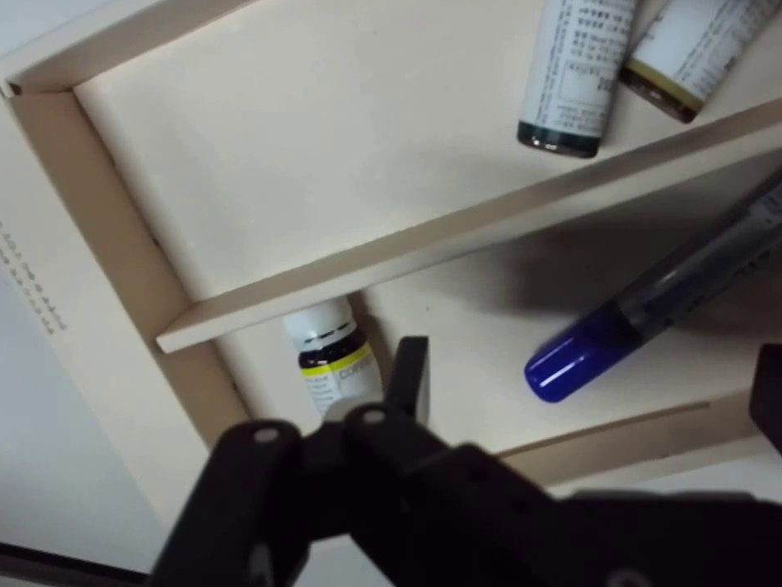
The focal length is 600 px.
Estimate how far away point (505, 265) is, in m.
0.20
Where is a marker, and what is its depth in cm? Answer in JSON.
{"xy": [737, 244], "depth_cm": 16.7}
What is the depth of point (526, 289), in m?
0.20
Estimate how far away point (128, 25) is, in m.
0.17
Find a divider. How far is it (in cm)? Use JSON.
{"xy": [570, 194], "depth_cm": 16.5}
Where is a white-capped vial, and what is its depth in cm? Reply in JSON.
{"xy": [334, 356], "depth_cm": 19.5}
